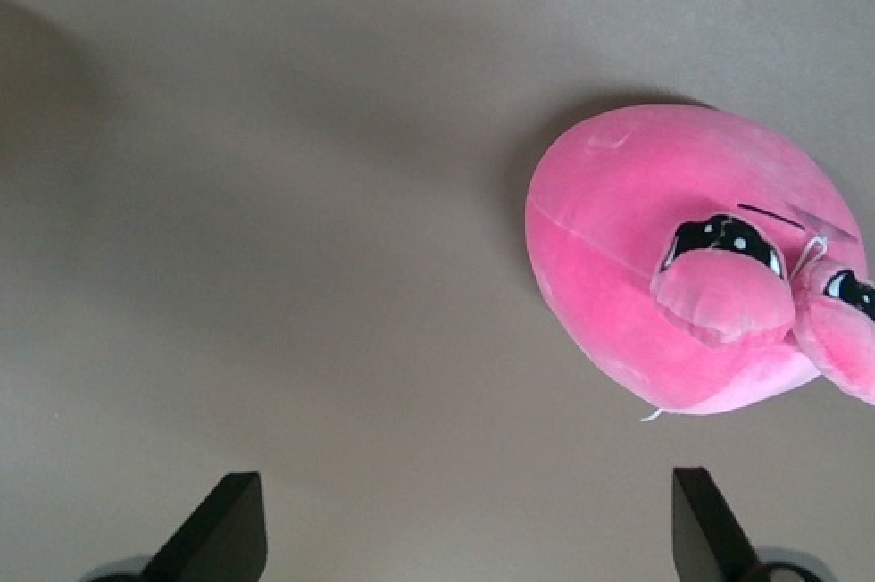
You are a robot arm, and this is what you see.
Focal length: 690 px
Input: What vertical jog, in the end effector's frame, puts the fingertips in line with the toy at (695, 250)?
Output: 1.5 inches up
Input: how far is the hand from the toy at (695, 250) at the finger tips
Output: 5.4 inches
